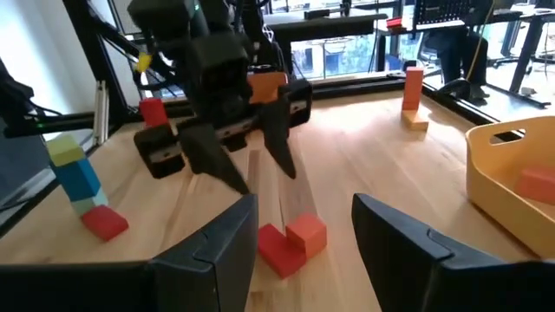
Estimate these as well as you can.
Checking the green block located at x=66, y=152 against the red block located at x=284, y=256, the one nearer my gripper is the red block.
In the gripper frame, the orange block located at x=305, y=230's up/down displacement from the approach line is 11 cm down.
